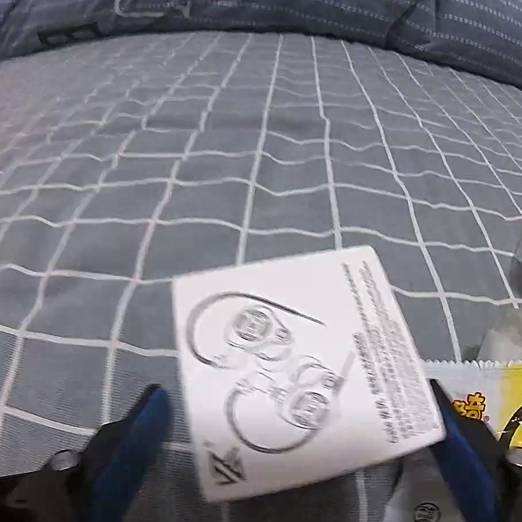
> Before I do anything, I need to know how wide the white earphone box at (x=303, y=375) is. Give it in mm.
About 68mm
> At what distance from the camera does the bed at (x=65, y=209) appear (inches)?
About 6.9in
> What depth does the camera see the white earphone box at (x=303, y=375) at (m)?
About 0.095m
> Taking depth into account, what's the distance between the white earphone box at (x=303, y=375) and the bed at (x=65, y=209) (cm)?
About 17.7cm
